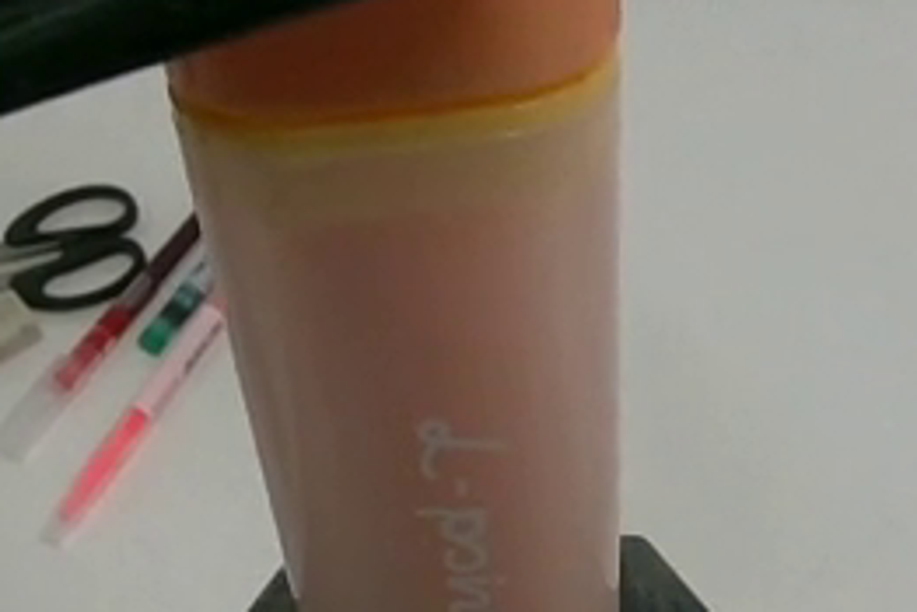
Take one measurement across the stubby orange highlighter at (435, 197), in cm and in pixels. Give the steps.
Real span ~ 2.4 cm
Endpoints: (197, 197), (614, 197)
Span in pixels = 614 - 197 = 417 px
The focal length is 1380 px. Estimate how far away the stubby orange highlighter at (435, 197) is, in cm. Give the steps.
Distance = focal length * real span / span in pixels = 1380 * 2.4 / 417 = 7.9 cm
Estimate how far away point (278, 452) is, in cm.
9.2
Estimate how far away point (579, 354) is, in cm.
8.6
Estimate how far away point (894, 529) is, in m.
0.44
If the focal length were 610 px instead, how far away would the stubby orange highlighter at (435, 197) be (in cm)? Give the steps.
Distance = focal length * real span / span in pixels = 610 * 2.4 / 417 = 3.5 cm
